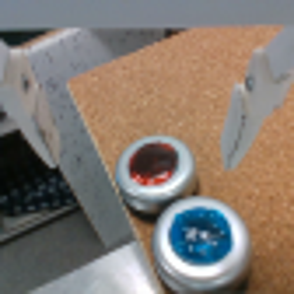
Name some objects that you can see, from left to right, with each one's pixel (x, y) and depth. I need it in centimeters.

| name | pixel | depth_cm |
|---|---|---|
| black keyboard | [26, 183] | 201.3 |
| blue silver round jar | [152, 173] | 29.5 |
| blue silver round jar | [201, 243] | 24.4 |

